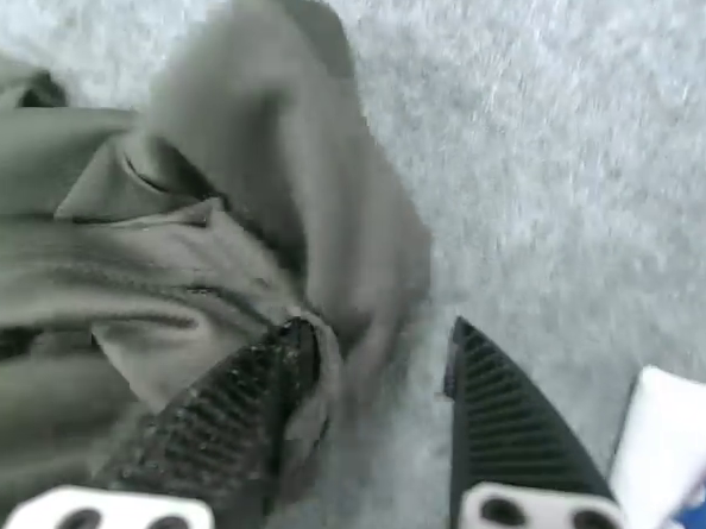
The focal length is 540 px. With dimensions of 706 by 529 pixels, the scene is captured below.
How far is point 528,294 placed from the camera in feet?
0.552

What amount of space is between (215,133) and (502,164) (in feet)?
0.278

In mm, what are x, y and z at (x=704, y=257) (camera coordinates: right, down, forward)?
(108, -2, 167)

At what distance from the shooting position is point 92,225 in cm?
14.7

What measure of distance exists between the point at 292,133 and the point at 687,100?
0.119 m

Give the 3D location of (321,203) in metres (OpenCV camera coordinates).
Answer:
(-0.008, -0.016, 0.139)

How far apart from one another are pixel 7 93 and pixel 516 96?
0.150 m

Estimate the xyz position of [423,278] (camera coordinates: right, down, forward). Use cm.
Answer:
(2.2, 0.4, 16.7)

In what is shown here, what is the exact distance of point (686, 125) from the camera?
0.163m

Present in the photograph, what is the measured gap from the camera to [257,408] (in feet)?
0.342

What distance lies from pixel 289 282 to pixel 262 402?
0.142ft

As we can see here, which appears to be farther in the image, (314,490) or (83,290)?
(314,490)

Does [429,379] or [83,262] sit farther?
[429,379]

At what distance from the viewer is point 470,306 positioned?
0.169m

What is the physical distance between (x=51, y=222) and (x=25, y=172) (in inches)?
0.57

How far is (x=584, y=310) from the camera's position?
0.169m

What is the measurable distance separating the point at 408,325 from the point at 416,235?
0.093 feet

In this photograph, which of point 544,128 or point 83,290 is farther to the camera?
point 544,128

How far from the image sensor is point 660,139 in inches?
6.44

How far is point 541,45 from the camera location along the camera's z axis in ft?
0.529

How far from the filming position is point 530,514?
76 millimetres
